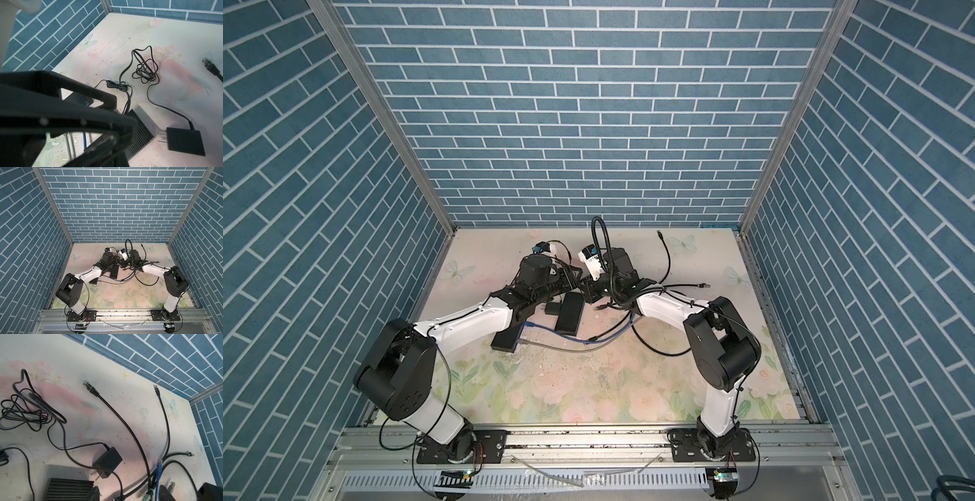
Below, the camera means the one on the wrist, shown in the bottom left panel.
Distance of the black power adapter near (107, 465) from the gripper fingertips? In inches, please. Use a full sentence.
The straight-line distance between the gripper tips and the black power adapter near (107, 465) is 5.7 inches.
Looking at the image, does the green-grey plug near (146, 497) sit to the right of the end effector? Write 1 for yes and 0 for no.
1
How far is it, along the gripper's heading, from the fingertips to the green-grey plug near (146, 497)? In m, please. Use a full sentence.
Measured along the approach axis, the fingertips are short of the green-grey plug near (146, 497) by 0.104 metres.
